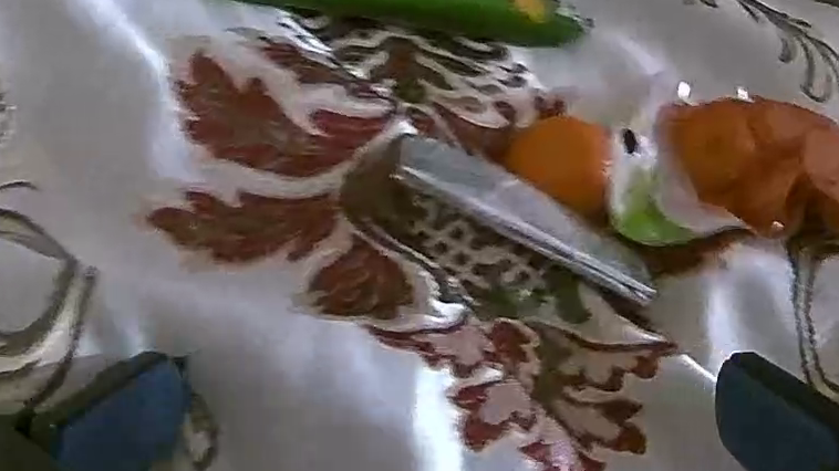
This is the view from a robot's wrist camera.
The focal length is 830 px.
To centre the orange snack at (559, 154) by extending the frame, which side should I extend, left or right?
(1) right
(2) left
(1) right
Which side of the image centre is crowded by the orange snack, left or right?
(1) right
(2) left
(1) right
